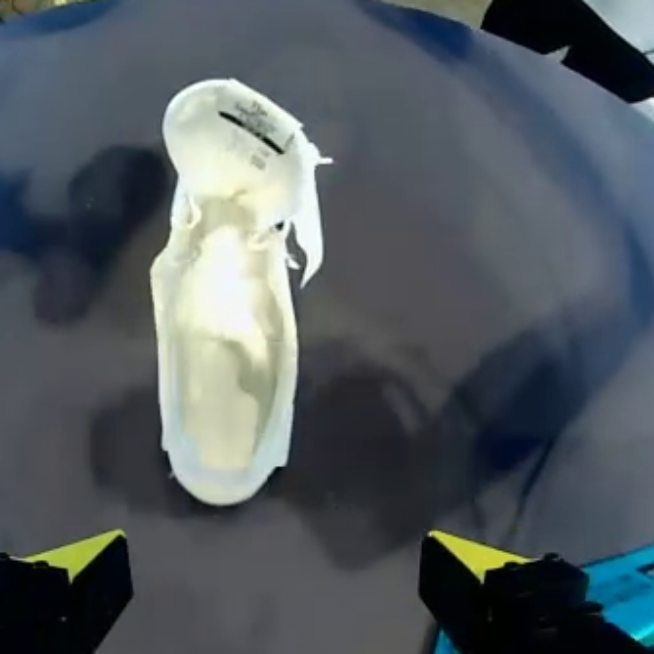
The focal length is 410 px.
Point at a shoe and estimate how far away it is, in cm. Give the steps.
Location: (225, 315)
Edges: (151, 286), (291, 297)
Size in the image = sqrt((291 - 151)**2 + (297 - 286)**2) = 140 px
Real size ~ 7.2 cm
Depth = focal length * real size / size in the image = 410 * 7.2 / 140 = 21.1 cm
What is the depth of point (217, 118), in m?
0.155
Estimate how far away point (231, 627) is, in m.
0.305
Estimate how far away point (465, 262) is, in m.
0.319
